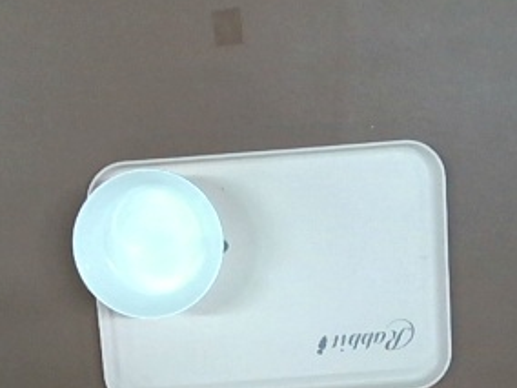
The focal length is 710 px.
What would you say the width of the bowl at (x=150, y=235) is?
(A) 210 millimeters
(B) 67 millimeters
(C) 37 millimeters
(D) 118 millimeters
D

